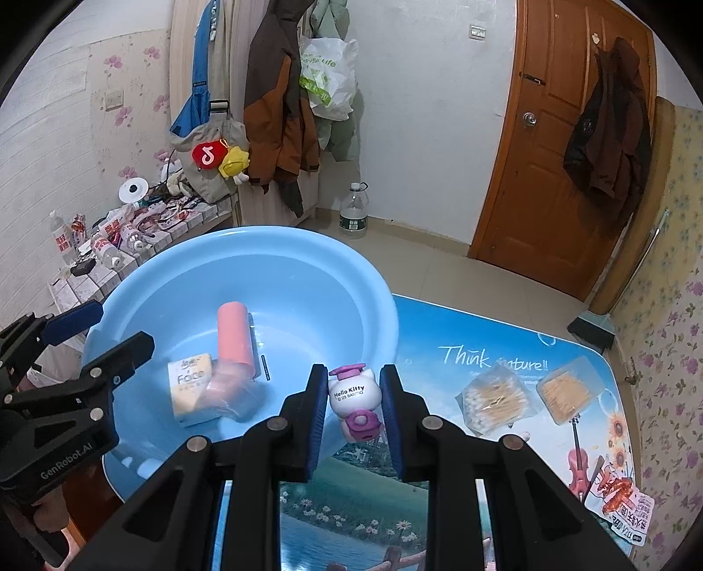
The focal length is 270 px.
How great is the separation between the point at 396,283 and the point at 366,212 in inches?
20.85

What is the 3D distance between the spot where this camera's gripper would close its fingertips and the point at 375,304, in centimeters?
7.8

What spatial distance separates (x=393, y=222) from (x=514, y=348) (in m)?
1.395

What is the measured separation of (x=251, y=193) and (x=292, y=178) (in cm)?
18.8

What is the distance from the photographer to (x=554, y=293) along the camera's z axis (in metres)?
1.333

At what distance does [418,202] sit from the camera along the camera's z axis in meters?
1.445

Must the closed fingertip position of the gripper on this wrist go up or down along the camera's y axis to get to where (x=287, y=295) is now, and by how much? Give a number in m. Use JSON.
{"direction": "up", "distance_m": 0.043}

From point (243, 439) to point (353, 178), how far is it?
1621 millimetres

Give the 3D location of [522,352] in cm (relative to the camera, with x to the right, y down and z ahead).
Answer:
(21.9, 6.5, 29.2)

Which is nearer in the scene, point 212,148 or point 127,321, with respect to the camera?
point 127,321

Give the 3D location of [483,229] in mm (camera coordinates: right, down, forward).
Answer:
(746, -411, 1364)

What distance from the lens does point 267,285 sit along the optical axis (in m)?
0.286

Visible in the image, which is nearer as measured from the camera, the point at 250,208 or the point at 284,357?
the point at 284,357

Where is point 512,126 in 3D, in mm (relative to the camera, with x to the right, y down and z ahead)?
(792, -868, 947)

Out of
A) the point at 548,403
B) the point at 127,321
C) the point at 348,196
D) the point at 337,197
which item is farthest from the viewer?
the point at 337,197

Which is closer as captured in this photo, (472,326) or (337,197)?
(472,326)

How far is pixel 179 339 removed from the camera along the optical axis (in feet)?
0.825

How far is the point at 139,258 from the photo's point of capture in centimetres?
62.0

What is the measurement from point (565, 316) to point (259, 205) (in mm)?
1721

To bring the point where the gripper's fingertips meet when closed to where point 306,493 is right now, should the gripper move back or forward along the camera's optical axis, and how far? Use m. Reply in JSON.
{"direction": "forward", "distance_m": 0.037}

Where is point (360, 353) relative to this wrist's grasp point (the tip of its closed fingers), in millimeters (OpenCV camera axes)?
(5, 1, 61)

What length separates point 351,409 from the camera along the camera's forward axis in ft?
0.340

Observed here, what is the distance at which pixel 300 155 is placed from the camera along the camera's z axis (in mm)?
921

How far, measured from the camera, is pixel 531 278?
139.8 cm

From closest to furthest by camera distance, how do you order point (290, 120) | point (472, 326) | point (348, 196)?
1. point (472, 326)
2. point (290, 120)
3. point (348, 196)

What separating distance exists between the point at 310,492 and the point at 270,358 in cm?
13.8

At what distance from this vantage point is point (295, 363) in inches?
10.16
